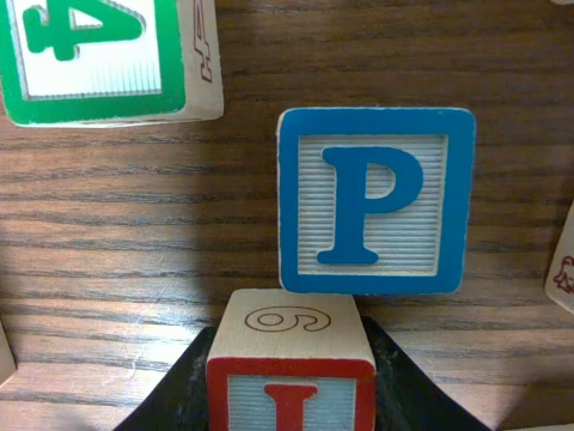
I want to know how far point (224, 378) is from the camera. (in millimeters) It's roughly 70 millimeters from the lens.
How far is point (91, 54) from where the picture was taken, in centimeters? Depth: 5.9 centimeters.
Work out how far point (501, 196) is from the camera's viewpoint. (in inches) 3.6 inches from the camera.
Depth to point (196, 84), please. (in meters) About 0.065 meters.
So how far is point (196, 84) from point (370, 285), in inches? Estimated: 1.8 inches.
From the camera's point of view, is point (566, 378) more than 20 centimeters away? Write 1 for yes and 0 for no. 0
